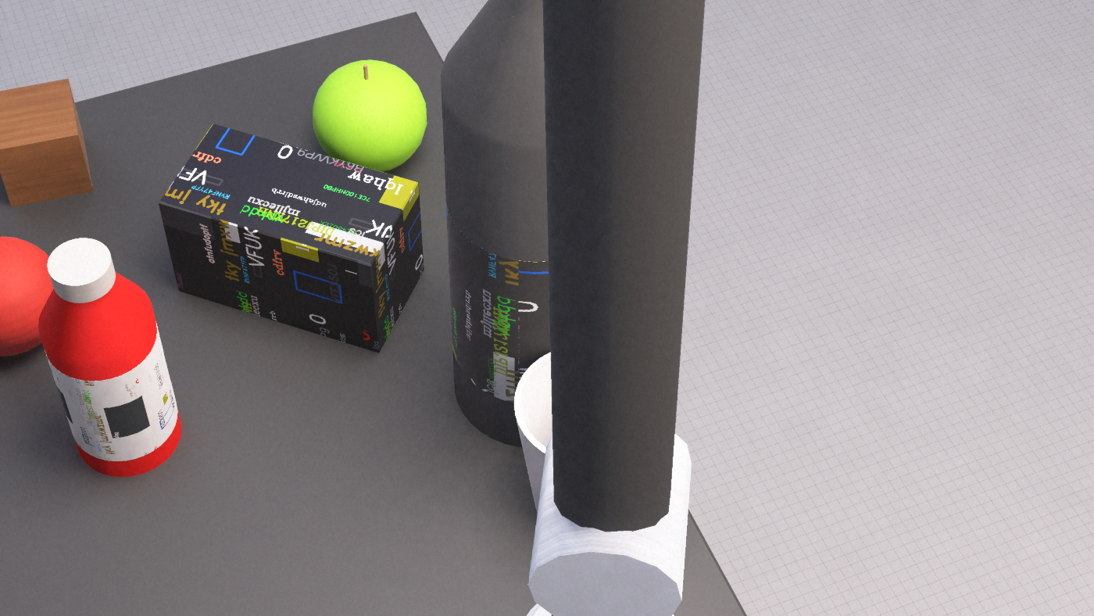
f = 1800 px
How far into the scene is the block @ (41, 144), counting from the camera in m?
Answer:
Around 1.04 m.
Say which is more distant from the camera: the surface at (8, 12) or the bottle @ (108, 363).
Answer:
The surface at (8, 12).
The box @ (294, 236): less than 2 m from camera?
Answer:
Yep.
